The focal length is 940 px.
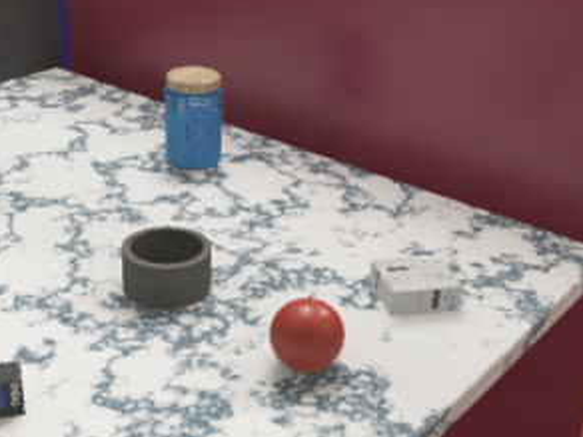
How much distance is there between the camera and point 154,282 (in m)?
0.93

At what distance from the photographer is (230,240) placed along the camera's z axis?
3.557ft

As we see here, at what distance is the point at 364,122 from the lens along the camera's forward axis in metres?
1.32

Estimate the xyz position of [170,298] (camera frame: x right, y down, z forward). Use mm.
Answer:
(-122, 80, 937)

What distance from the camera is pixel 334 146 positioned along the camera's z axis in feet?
4.49

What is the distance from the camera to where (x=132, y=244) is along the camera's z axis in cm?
97.2

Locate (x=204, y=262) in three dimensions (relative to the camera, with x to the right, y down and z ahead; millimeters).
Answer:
(-88, 45, 946)

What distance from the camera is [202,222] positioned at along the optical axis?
1.12 meters

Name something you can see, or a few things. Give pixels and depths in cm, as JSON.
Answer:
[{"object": "jar", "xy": [192, 118], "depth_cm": 121.9}]

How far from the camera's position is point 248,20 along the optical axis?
1.39 meters

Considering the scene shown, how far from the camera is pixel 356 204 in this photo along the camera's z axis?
1191 mm
